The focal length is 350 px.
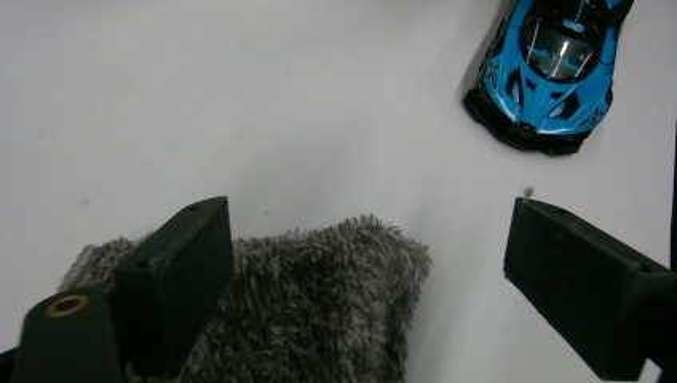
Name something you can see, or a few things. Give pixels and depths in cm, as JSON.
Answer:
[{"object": "grey fuzzy cloth", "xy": [320, 304], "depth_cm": 10.6}]

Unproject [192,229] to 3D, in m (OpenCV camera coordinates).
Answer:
(-0.032, 0.008, 0.076)

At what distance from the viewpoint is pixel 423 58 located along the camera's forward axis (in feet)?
0.70

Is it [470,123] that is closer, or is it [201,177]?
[201,177]

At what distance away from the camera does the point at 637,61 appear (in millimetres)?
229

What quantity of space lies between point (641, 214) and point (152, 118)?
0.26 meters

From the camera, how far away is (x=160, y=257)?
6.5 centimetres

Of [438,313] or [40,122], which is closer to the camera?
[438,313]

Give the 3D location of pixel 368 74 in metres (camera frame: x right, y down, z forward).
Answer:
(0.017, -0.069, 0.203)

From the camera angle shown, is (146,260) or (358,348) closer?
(146,260)

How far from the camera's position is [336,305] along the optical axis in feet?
0.32

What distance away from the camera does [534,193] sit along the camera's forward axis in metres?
0.18

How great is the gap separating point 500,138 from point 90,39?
23.9 cm

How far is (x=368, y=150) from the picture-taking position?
180 millimetres

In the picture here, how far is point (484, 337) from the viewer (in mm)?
145

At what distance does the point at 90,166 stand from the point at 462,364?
0.620 feet

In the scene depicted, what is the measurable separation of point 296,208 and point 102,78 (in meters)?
0.13

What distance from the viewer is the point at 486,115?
0.19 metres
